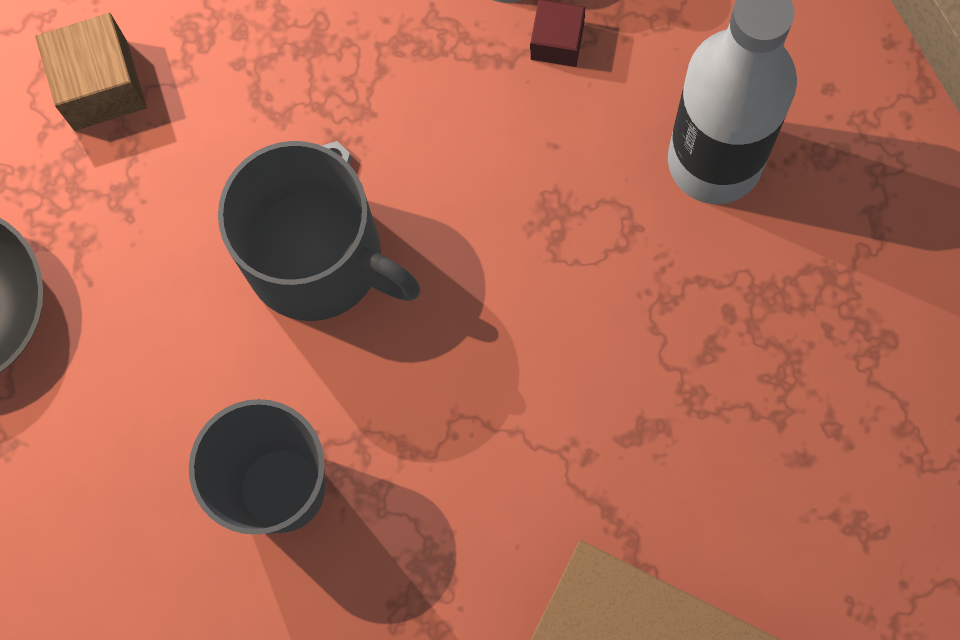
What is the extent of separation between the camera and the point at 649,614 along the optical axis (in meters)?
0.985

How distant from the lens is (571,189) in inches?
42.70

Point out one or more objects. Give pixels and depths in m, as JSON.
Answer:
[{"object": "cube", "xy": [90, 72], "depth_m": 1.060}, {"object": "block", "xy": [557, 33], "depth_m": 1.076}]

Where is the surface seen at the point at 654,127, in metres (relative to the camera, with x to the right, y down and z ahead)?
(0.109, -0.121, 1.092)

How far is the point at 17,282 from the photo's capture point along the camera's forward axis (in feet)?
3.522

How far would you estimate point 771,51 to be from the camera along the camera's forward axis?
878 mm

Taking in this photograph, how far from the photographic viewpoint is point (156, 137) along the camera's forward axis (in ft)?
3.610

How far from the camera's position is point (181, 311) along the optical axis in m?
1.074

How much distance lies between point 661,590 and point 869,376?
190mm

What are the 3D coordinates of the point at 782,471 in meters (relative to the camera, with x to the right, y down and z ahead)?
(0.181, 0.091, 1.042)

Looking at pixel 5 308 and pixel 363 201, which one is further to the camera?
pixel 5 308

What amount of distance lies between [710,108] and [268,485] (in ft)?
1.135

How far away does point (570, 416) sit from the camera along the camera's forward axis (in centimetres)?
105.3

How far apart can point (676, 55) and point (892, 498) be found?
0.306 m

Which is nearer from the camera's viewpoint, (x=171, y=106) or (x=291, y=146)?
(x=291, y=146)

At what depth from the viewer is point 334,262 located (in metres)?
1.074

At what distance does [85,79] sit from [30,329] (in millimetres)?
156
